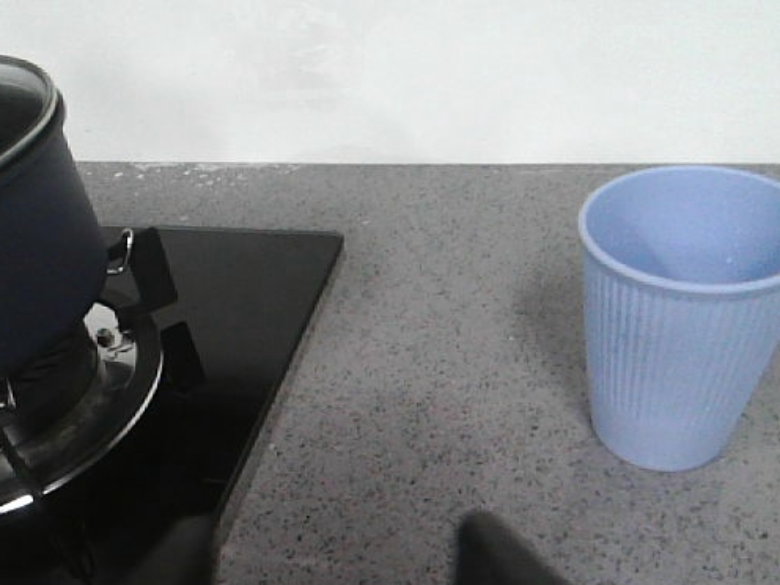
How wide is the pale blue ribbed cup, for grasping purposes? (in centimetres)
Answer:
7.5
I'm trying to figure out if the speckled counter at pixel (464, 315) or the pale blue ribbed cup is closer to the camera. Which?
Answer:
pale blue ribbed cup
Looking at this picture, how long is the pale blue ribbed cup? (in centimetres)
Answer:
11.9
